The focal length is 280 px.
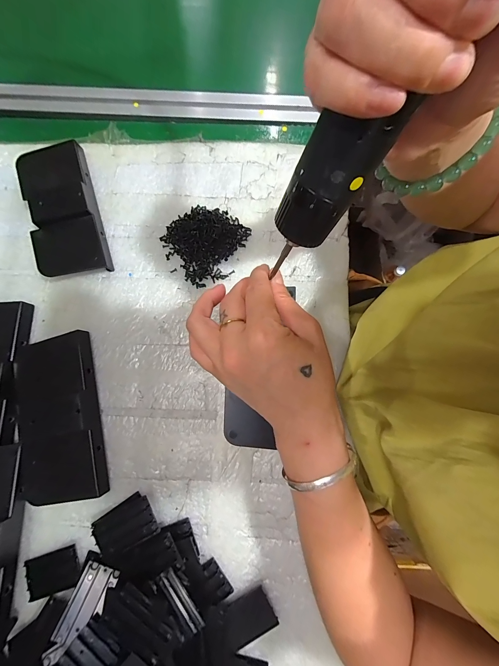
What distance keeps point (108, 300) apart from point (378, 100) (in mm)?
306

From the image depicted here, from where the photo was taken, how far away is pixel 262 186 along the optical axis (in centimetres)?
33.9

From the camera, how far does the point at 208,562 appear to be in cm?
27.0

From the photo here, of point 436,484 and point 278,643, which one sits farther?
point 278,643

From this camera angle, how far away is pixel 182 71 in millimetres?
904

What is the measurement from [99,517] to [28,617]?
109 millimetres

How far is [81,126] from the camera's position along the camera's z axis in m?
0.362

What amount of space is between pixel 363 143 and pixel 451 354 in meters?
0.137

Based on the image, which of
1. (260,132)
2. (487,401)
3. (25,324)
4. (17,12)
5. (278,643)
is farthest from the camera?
(17,12)

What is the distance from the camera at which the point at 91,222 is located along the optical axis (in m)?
0.311

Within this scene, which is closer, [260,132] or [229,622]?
[229,622]

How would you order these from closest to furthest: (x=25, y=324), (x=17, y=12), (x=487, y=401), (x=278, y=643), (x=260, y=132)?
(x=487, y=401) < (x=278, y=643) < (x=25, y=324) < (x=260, y=132) < (x=17, y=12)

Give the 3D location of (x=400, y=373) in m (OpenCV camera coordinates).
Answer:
(0.120, 0.032, 0.220)

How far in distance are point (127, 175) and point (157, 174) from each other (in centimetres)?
3.8

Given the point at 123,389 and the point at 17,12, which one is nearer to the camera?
the point at 123,389

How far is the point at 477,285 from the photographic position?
17.5 centimetres

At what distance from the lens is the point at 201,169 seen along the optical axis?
0.342 meters

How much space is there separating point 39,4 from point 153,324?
1.055 meters

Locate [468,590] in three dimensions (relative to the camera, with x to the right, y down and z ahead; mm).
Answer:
(128, 150, 162)

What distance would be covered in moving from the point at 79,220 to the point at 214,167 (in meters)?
0.171

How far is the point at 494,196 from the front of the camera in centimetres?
24.4

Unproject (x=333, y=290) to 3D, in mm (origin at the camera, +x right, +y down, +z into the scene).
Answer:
(97, -48, 319)

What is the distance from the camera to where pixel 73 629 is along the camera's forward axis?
0.788 feet
